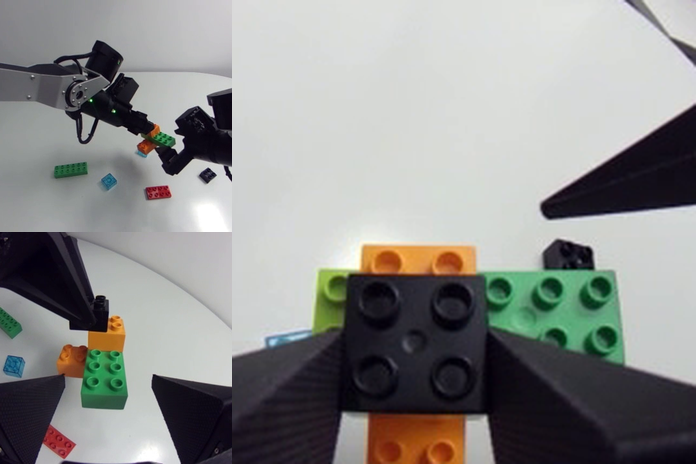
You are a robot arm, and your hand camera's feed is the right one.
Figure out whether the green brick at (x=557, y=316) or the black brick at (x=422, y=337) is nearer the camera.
black brick

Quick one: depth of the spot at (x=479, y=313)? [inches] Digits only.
4.2

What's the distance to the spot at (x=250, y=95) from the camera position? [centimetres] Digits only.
31.9

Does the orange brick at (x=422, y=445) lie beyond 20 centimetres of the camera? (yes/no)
No

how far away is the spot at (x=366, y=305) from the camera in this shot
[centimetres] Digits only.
10.4

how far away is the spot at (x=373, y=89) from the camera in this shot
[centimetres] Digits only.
37.2

